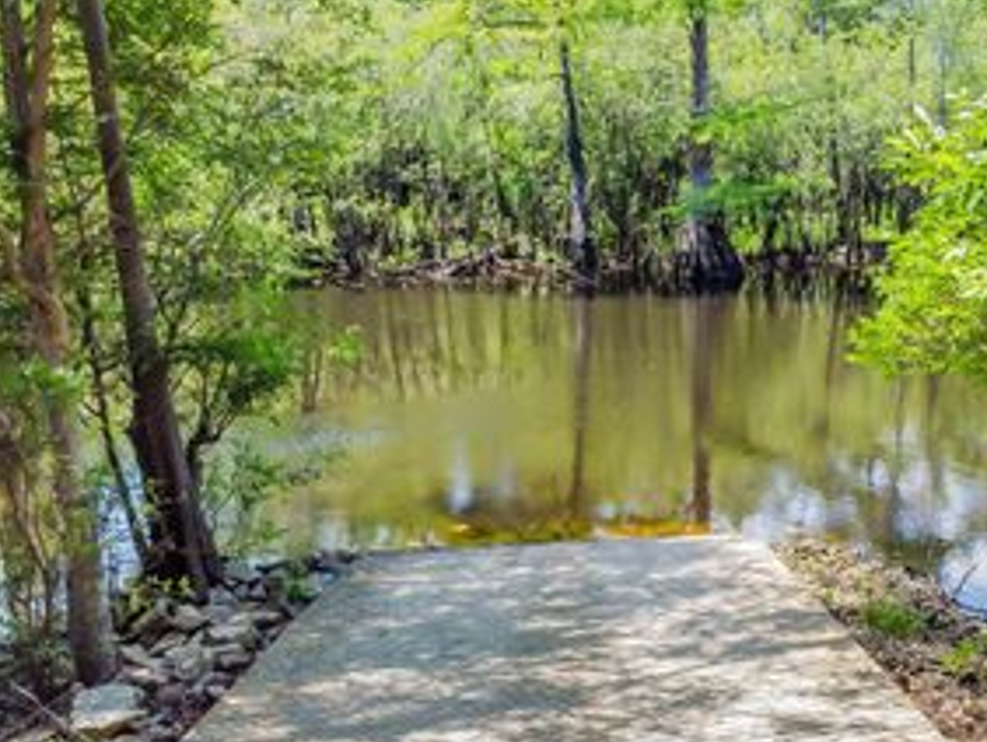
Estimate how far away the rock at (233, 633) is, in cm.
486.3
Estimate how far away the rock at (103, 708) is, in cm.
399.0
